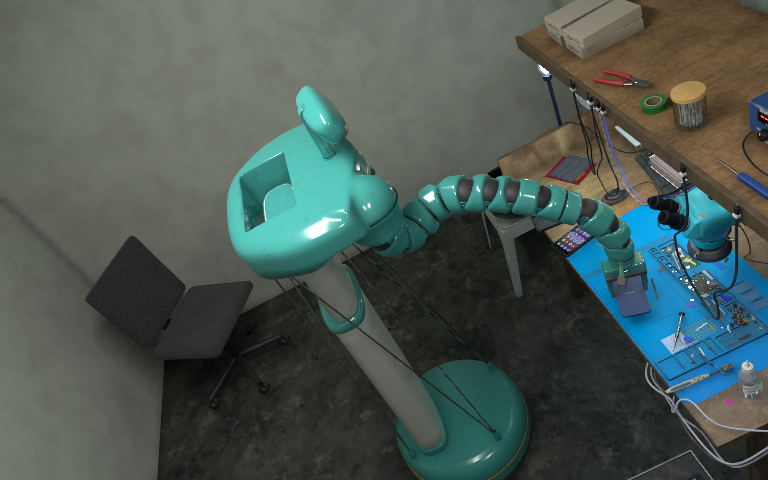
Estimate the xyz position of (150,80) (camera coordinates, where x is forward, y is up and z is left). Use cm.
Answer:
(285.2, 74.5, 109.0)

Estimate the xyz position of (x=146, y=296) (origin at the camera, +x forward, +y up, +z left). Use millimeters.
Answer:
(3119, -289, 1213)

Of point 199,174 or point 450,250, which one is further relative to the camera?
point 450,250

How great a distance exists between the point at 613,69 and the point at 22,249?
2.761 m

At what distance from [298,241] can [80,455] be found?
1889mm

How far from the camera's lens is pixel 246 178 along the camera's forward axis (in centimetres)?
180.9

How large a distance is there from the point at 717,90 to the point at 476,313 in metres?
1.732

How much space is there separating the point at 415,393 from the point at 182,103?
1.800 m

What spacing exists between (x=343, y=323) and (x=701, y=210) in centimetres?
103.3

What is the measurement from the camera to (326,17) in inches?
113.44

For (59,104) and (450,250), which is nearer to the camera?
(59,104)

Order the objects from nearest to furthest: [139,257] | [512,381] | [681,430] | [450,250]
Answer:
[681,430], [512,381], [139,257], [450,250]

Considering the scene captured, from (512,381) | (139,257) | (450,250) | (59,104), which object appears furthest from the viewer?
(450,250)

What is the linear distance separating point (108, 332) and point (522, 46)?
261.2 cm

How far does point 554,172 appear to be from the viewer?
92.78 inches

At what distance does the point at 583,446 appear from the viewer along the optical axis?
2.351 meters

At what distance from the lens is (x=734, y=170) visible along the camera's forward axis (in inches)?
50.72

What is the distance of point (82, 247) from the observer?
326.0 centimetres

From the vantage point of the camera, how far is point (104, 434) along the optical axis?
2883 mm

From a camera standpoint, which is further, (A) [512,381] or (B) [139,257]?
(B) [139,257]

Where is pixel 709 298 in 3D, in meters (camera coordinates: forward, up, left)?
(1.717, -0.164, -0.915)

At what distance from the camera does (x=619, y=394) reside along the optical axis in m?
2.440

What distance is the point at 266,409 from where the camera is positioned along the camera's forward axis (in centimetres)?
314.0
